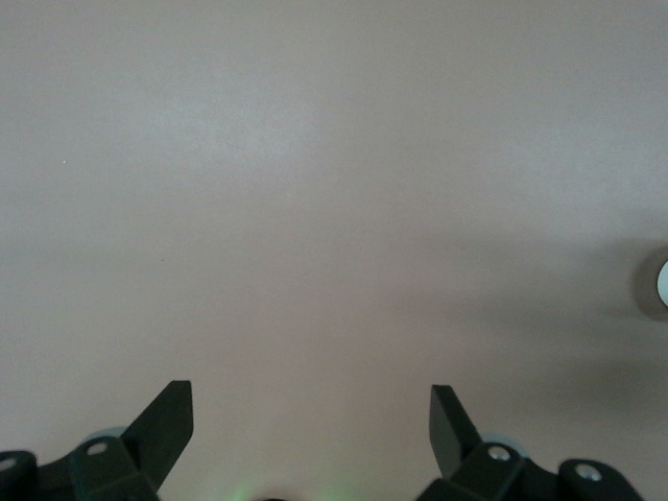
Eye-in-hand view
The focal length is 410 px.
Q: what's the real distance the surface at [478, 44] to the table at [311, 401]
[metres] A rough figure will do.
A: That's roughly 0.59 m.
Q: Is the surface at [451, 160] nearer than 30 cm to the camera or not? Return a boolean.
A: false
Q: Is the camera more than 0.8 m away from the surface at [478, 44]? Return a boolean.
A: false
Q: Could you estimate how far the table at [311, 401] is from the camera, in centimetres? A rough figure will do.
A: 65 cm, roughly.
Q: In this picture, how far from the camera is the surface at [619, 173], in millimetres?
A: The camera is 570 mm from the surface at [619, 173].
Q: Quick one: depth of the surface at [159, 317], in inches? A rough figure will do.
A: Close to 25 in.
